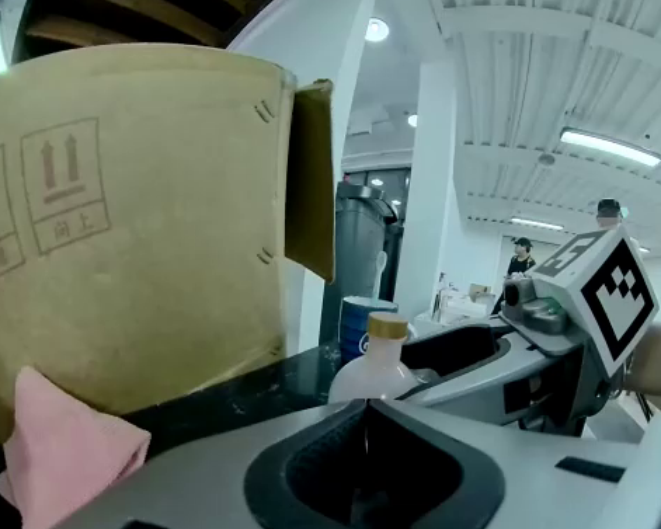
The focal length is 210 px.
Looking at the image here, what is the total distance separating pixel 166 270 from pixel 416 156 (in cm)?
149.3

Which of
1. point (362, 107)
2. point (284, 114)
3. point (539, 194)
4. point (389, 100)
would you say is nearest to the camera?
point (284, 114)

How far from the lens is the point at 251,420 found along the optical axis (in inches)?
5.92

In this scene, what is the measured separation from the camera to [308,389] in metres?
0.208

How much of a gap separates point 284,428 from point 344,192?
85.7cm

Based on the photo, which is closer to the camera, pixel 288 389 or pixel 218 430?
pixel 218 430

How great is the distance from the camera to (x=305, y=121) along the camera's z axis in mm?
208

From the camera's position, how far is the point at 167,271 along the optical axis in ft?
0.458

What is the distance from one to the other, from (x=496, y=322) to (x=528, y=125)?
3022mm

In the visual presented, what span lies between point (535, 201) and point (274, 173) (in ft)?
16.808

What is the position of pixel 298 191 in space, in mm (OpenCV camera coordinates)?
(-42, -94, 272)

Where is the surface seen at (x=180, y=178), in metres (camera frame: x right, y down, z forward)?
(-0.102, -0.060, 0.130)

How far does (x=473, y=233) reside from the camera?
468.0 cm

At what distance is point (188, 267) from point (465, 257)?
5768 millimetres

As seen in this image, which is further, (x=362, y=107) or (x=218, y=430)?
(x=362, y=107)

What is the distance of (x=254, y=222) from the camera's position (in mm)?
184

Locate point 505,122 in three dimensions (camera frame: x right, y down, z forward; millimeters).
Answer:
(1917, -1736, 1749)

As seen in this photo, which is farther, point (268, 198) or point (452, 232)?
point (452, 232)

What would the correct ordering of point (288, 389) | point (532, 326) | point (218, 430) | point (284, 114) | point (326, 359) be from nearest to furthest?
point (532, 326) < point (218, 430) < point (284, 114) < point (288, 389) < point (326, 359)

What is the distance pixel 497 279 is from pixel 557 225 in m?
2.047

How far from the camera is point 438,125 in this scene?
1.191 meters

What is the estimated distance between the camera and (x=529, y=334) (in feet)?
0.311

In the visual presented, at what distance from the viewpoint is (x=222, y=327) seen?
186mm
